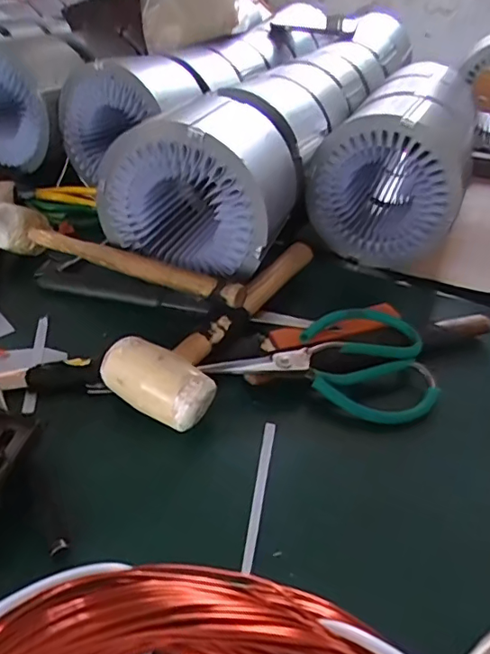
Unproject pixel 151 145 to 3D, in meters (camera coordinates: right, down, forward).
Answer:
(-0.074, -0.145, 0.415)

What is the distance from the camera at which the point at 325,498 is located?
38.3cm

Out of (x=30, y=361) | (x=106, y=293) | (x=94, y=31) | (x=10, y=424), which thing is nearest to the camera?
(x=10, y=424)

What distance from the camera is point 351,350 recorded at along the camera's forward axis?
41.2 centimetres

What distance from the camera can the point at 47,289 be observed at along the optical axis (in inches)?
19.04

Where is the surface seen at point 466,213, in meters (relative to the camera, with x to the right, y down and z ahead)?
(0.305, -0.157, 0.718)

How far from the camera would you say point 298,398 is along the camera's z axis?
1.296 feet

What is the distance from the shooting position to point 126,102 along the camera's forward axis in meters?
0.587

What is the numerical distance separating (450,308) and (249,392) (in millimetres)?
252

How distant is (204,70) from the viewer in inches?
30.50

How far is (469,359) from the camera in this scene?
0.450m

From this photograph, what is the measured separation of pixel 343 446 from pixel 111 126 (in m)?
0.456

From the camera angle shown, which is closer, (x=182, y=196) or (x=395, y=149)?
(x=182, y=196)

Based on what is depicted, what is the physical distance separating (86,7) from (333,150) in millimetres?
522

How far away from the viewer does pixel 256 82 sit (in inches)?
25.00

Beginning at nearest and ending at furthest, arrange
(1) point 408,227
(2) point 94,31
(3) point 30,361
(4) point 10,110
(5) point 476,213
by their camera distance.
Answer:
1. (3) point 30,361
2. (1) point 408,227
3. (4) point 10,110
4. (5) point 476,213
5. (2) point 94,31

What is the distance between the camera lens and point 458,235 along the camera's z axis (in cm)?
63.3

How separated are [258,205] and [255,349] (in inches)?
4.49

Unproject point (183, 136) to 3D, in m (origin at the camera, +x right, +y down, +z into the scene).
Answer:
(-0.048, -0.147, 0.403)

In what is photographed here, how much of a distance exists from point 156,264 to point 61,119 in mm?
323

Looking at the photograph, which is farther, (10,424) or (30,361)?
(30,361)

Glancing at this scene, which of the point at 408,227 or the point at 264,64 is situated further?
the point at 264,64

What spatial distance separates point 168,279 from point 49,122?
1.131 ft
